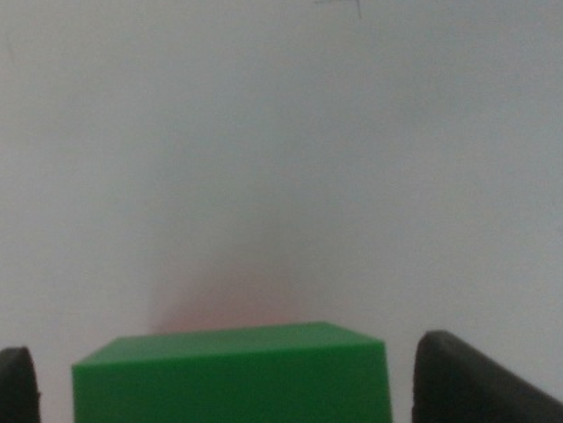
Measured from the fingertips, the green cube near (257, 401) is 1.1 centimetres away.
